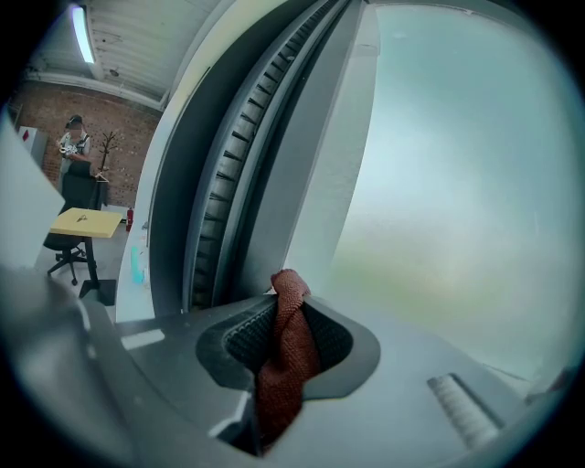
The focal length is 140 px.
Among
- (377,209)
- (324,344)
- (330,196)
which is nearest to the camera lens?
(324,344)

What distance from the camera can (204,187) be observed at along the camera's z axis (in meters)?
0.082

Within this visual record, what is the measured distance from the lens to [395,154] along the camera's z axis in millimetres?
91

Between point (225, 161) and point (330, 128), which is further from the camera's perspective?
point (330, 128)

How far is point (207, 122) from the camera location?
8.1 centimetres

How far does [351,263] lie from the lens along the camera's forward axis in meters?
0.108

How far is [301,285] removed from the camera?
0.099m

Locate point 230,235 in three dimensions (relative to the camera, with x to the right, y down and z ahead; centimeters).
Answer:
(-4.5, 0.4, 9.6)

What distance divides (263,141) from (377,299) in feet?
0.485

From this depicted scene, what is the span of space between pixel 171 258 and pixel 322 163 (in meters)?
0.164

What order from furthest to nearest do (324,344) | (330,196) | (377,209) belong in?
(330,196) → (377,209) → (324,344)

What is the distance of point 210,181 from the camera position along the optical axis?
0.255ft

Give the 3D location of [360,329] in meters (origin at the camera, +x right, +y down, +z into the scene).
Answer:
(0.035, 0.051, 0.057)

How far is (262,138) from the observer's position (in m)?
0.088

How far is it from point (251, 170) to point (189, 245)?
0.072 meters

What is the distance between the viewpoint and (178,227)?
93mm

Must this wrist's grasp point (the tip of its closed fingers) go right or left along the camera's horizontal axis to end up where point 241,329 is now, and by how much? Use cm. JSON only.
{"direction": "left", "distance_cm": 1.8}

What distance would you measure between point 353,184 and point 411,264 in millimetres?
80

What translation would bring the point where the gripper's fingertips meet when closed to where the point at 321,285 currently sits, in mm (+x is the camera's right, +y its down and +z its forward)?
(34, -1, 14)

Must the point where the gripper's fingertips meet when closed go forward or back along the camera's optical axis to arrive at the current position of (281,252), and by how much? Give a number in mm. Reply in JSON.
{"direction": "forward", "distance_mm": 31}

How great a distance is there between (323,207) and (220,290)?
0.116m

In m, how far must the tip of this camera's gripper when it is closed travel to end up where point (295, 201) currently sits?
0.083

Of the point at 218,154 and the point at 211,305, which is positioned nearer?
the point at 218,154

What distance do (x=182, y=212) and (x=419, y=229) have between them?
0.591 feet

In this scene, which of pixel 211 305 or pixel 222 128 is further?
pixel 211 305

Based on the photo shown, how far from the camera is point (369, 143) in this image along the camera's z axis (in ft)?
0.339

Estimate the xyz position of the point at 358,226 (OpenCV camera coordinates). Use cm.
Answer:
(5.4, -0.3, 10.7)
